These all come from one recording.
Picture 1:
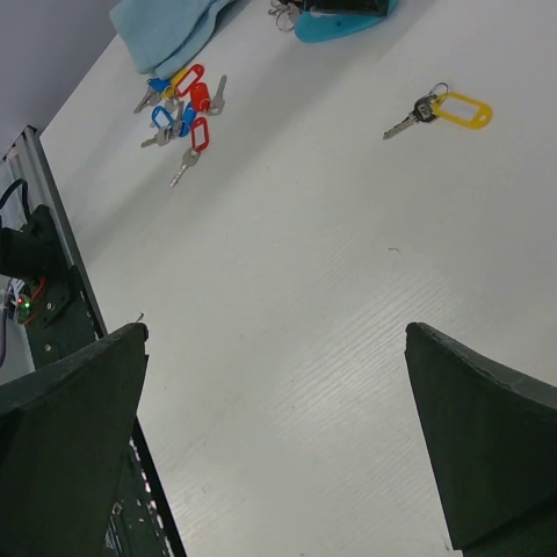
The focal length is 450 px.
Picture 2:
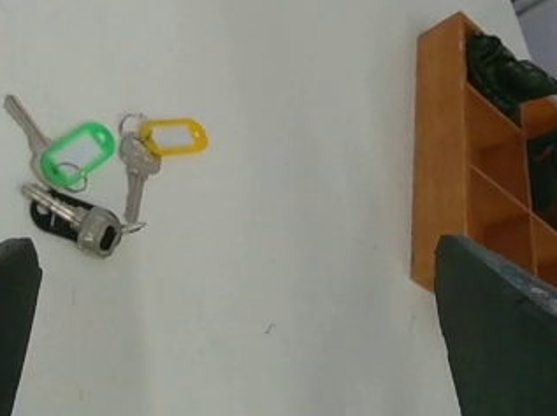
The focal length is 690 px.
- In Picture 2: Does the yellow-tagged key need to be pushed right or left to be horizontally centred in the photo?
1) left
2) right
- 2)
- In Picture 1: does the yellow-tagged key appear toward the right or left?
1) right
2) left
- 1)
